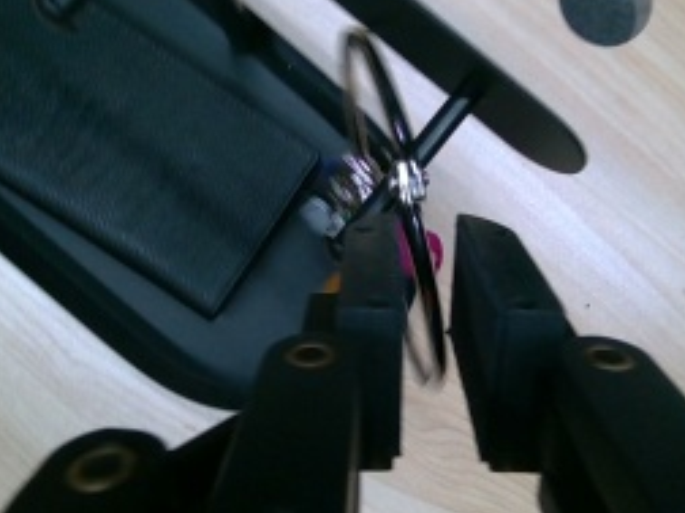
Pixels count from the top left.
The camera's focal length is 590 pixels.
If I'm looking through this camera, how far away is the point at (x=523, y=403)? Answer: 79 millimetres
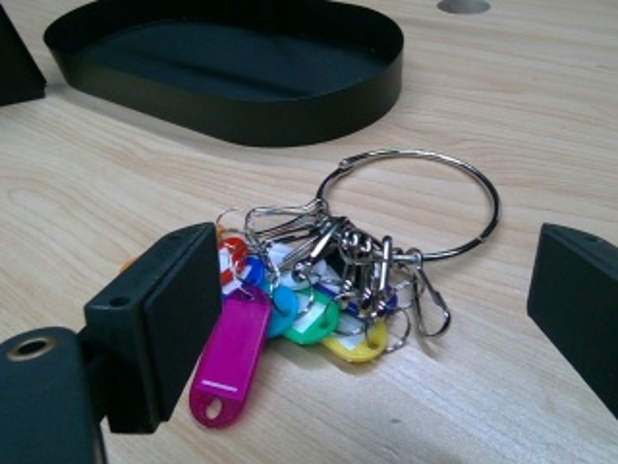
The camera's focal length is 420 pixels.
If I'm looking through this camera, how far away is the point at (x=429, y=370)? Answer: 142 millimetres
